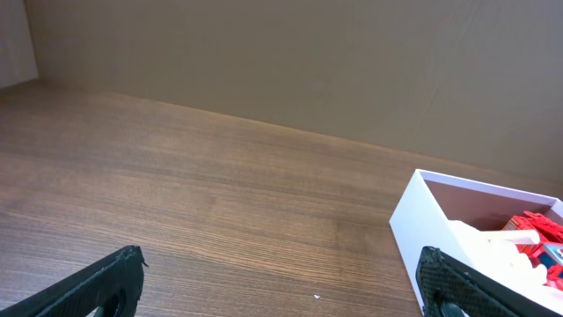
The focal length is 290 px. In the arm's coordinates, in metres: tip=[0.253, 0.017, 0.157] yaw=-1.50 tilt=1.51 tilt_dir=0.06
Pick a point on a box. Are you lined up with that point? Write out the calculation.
Box: pixel (491, 198)
Where the gripper would land, going straight down: below the image
Error right in the image ~ 0.297 m
Error up in the image ~ 0.231 m
Image right, in the arm's axes = (cos(yaw), sin(yaw)) = (cos(-1.50), sin(-1.50)) = (0.071, -0.997)
Image up, in the arm's axes = (-sin(yaw), cos(yaw)) = (0.997, 0.071)
Move = error right * image right + error up * image up = 0.297 * (0.071, -0.997) + 0.231 * (0.997, 0.071) = (0.251, -0.280) m
Target = tip + move = (0.253, 0.017) + (0.251, -0.280) = (0.504, -0.263) m
Distance to move = sqrt(0.251**2 + (-0.280)**2) = 0.376 m
Lined up (within 0.02 m)? 0.376 >= 0.02, so no
